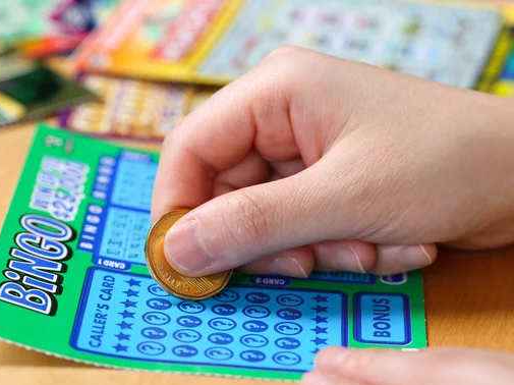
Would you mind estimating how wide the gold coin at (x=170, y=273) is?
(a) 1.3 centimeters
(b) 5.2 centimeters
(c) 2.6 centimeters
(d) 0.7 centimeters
c
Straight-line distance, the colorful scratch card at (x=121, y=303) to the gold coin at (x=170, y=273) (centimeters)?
1.7 centimeters
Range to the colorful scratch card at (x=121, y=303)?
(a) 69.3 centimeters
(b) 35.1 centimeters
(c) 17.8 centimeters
b
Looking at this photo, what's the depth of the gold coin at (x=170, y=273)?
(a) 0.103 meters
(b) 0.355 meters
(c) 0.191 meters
b
